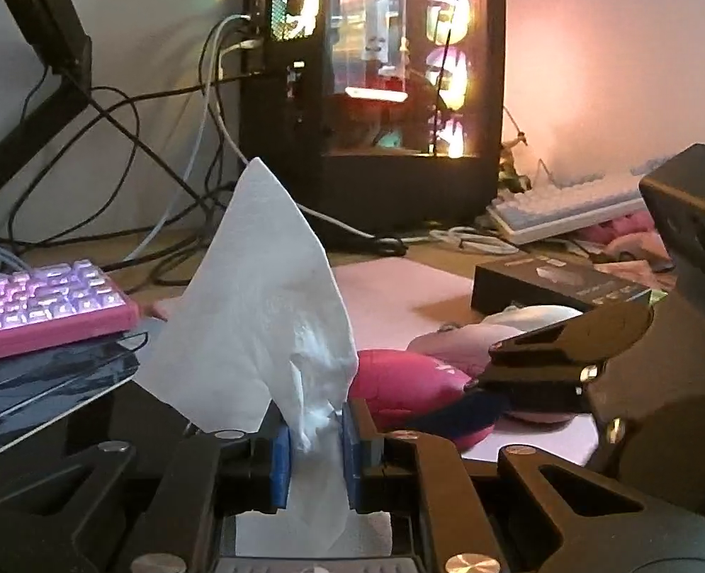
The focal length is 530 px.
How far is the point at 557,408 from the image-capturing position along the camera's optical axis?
19.6 centimetres

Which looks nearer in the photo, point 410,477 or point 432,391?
point 410,477

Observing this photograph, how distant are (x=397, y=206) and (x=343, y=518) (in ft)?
1.963

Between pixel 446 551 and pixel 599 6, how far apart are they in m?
1.100

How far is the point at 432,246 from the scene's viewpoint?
0.669 meters

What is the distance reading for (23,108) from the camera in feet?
1.731

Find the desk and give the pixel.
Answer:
(147, 244)

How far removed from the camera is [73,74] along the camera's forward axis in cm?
51.9

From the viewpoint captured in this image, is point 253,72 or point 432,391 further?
point 253,72

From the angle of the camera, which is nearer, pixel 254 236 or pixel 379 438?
pixel 379 438

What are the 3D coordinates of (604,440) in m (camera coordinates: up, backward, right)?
(-0.049, -0.150, 0.081)

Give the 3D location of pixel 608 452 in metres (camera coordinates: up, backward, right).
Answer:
(-0.051, -0.144, 0.080)

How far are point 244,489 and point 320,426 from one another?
37mm

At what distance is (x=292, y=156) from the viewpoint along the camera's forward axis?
0.648 m

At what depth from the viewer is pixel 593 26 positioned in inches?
34.63

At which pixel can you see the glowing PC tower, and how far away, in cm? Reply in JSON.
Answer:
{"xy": [374, 86], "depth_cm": 66.5}

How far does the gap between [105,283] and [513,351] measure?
309 mm

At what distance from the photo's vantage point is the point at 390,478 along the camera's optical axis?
10.3 cm

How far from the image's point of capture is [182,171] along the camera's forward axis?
687 millimetres
